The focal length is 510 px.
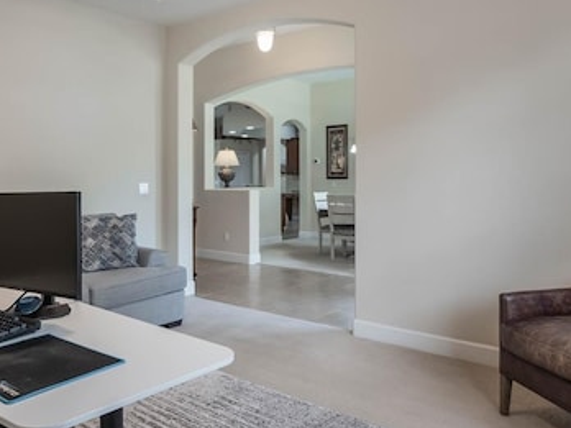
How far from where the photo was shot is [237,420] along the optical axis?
264 cm

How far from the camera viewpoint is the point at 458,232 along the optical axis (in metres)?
3.58

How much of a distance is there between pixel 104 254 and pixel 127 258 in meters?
0.19

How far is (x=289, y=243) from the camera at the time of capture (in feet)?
30.9

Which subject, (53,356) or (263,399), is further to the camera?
(263,399)

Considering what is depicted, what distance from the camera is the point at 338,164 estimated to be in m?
10.2

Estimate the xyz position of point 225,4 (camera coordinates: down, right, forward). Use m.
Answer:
(-1.94, -0.56, 4.53)

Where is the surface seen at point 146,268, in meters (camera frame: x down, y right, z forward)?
(0.43, -1.13, 4.08)

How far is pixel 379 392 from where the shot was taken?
3053 millimetres

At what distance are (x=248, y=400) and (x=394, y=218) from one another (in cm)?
173

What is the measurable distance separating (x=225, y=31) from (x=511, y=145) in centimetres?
278

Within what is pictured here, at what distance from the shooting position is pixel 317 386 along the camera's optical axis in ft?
10.2

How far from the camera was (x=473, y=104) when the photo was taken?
3.46m

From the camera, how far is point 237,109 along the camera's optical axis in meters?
11.9

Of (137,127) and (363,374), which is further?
(137,127)

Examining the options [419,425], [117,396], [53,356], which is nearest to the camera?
[117,396]

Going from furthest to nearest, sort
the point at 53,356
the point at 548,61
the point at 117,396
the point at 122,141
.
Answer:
the point at 122,141, the point at 548,61, the point at 53,356, the point at 117,396

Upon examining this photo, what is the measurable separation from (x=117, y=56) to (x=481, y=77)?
3304 mm

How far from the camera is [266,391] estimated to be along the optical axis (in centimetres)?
300

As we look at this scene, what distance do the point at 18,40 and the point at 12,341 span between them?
3.30 meters

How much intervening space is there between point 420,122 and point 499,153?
0.58 meters

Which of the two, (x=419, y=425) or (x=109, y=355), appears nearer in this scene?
(x=109, y=355)

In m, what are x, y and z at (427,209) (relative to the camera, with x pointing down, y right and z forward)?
(-0.04, 1.00, 3.70)
